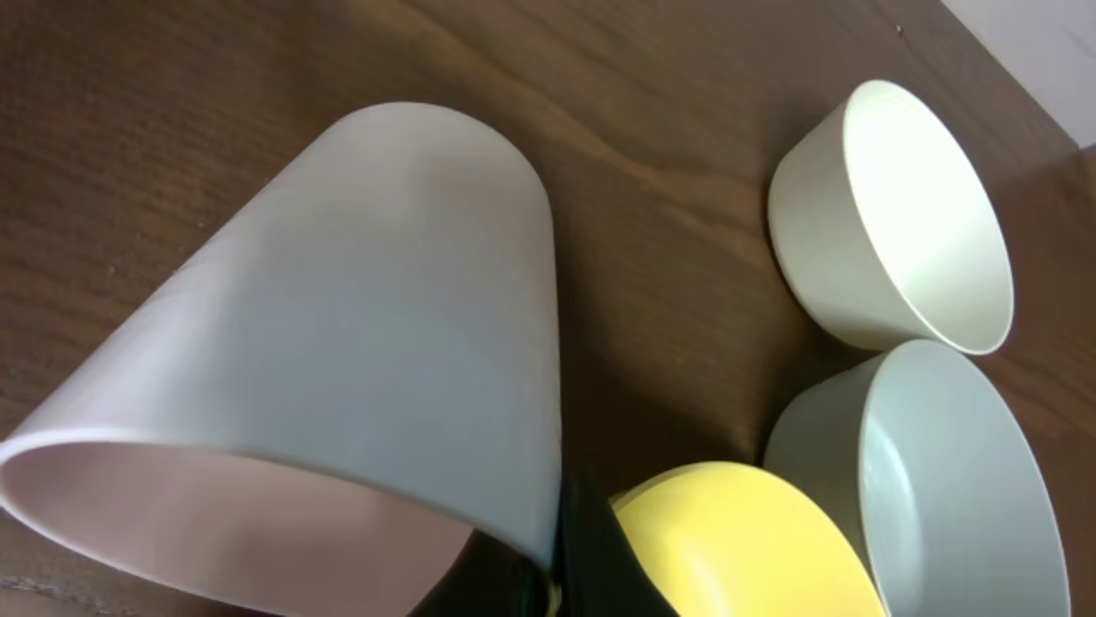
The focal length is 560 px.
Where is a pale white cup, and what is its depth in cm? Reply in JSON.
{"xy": [918, 228], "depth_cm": 27.1}
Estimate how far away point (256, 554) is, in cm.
11.2
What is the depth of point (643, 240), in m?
0.200
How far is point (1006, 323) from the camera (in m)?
0.229
